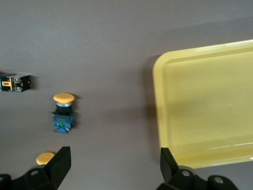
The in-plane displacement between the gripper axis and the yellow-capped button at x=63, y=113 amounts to 117 mm left and 8 mm up.
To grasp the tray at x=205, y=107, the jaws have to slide right.
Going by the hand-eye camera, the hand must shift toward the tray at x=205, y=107 up.
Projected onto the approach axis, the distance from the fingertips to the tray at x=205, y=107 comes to 174 mm.
